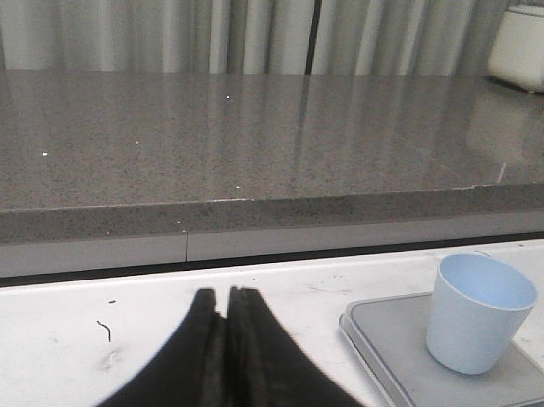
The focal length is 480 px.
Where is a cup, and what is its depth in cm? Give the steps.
Pixel: (475, 335)
Edges: (446, 366), (498, 260)
Size in pixels = sqrt((498 - 446)**2 + (366 - 260)**2) = 118 px
True size ~ 10.1 cm
Distance = focal length * true size / size in pixels = 480 * 10.1 / 118 = 41.1 cm
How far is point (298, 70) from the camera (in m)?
1.155
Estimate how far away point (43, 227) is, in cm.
51.3
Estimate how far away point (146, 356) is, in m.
0.460
